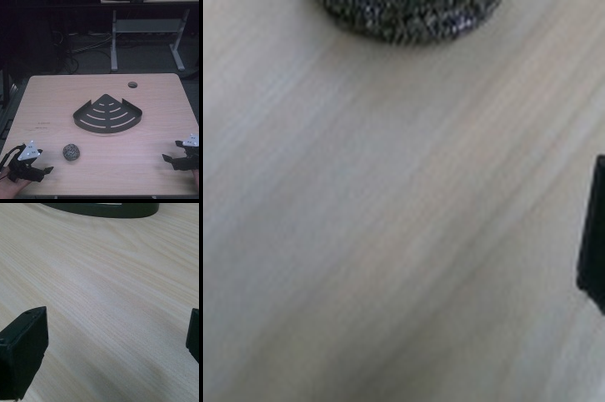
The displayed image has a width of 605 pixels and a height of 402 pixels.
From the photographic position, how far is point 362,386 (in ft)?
0.46

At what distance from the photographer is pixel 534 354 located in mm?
144

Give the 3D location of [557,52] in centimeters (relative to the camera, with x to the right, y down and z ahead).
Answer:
(3.9, -3.8, 16.6)

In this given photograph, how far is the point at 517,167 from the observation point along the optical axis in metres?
0.16

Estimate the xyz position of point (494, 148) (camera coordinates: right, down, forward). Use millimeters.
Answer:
(21, -13, 157)

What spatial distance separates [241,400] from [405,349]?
3.8 centimetres

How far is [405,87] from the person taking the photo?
16.0 cm

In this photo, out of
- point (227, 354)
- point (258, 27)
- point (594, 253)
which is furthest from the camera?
point (258, 27)

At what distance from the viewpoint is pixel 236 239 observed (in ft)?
0.48

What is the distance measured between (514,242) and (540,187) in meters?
0.01

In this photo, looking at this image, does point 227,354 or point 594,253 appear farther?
point 227,354

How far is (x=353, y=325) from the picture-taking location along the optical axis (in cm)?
14.2

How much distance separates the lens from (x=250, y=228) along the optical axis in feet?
0.48

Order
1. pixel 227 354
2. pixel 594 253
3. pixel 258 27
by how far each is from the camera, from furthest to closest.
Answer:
pixel 258 27 > pixel 227 354 > pixel 594 253

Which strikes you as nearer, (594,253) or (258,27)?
(594,253)

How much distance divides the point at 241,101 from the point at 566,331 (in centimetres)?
9.4

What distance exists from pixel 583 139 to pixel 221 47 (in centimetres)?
9.5

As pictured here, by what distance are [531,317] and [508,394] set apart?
0.69 inches

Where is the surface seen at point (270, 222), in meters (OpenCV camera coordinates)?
(-0.032, 0.005, 0.147)

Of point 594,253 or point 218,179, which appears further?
point 218,179

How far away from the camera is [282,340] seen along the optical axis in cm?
14.0

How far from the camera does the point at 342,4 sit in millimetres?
149
